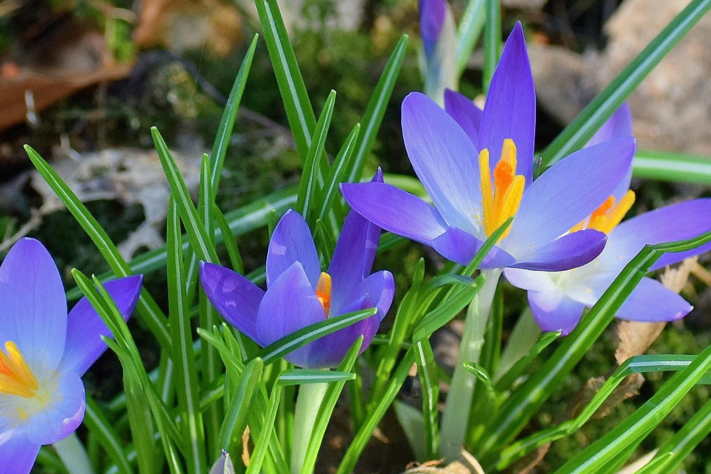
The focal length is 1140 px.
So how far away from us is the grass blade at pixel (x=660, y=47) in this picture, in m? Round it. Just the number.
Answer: 0.21
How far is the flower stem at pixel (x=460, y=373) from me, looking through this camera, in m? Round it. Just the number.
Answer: 0.20
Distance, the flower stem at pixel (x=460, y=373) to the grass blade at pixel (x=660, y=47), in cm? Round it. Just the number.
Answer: 7
